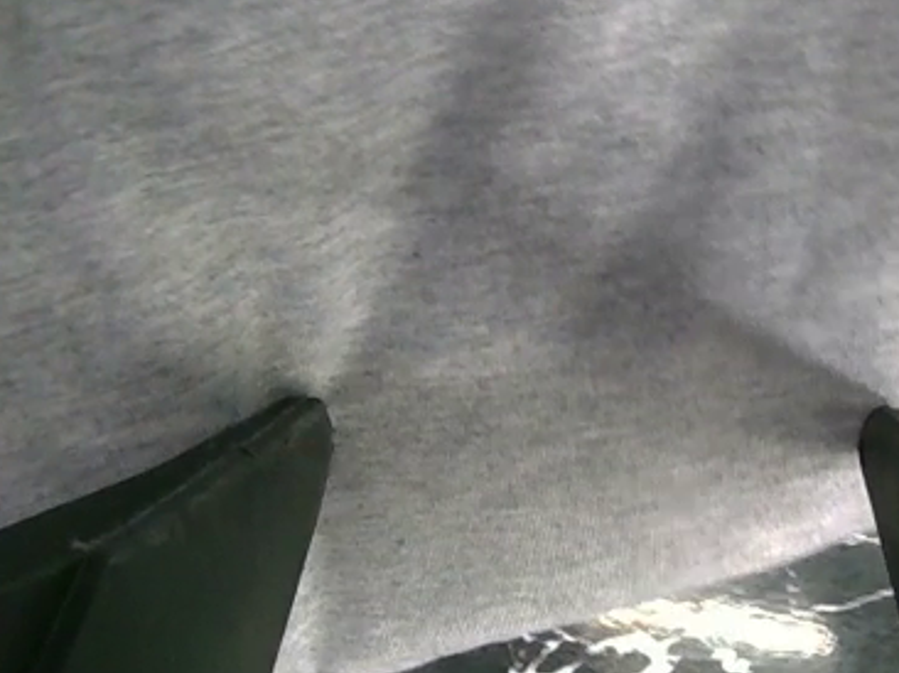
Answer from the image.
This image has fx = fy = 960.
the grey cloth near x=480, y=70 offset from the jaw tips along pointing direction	2.1 cm
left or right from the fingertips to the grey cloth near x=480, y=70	left
